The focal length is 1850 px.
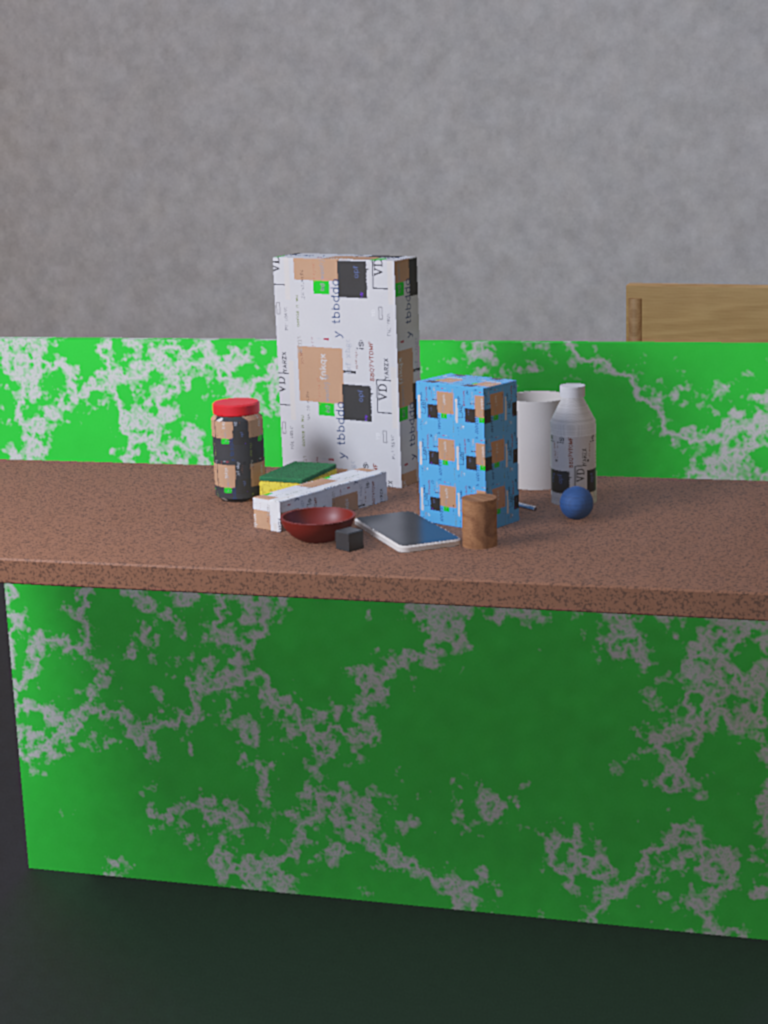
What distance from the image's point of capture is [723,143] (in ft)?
16.37

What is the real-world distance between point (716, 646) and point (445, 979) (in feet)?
2.06

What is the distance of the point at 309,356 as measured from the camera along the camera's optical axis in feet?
7.91

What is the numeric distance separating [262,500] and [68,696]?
3.260 feet

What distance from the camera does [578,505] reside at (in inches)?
85.07

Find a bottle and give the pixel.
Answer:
(572,443)

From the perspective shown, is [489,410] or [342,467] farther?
[342,467]

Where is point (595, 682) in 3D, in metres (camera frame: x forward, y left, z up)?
(2.780, -0.317, -0.256)

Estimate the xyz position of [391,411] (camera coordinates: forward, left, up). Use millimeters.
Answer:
(2361, -10, 128)

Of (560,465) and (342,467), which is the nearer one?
(560,465)

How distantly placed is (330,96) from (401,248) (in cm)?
48.8

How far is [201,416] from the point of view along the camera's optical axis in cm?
286.1

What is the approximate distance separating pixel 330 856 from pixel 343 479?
926 mm

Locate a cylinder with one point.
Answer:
[479, 521]

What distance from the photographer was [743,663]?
270.8 cm

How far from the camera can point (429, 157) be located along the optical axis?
5.34 metres

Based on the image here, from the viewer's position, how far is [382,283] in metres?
2.33

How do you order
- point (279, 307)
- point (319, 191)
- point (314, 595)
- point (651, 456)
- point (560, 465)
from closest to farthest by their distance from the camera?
point (314, 595) → point (560, 465) → point (279, 307) → point (651, 456) → point (319, 191)

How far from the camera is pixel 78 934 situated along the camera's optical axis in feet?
9.51
